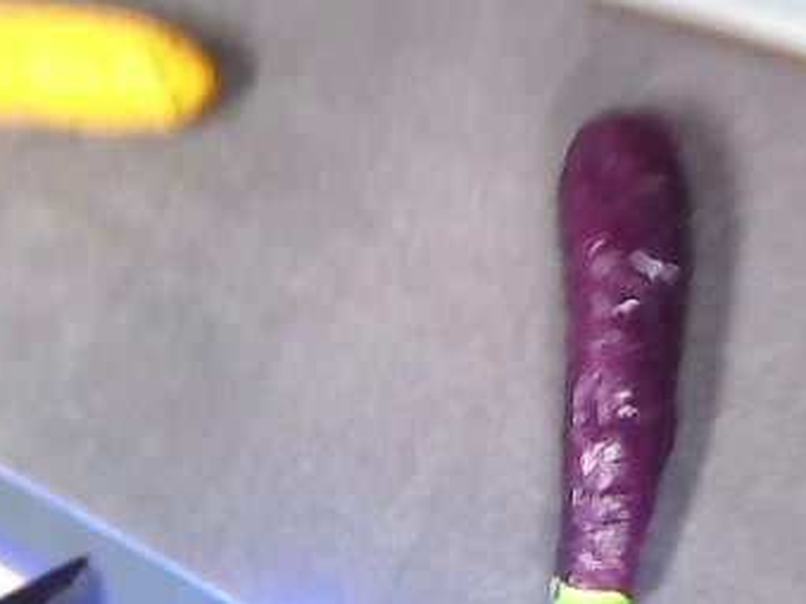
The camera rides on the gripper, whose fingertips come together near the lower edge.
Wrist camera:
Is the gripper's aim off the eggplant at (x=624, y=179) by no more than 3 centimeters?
no

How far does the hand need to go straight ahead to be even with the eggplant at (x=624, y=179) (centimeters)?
about 19.6 centimeters

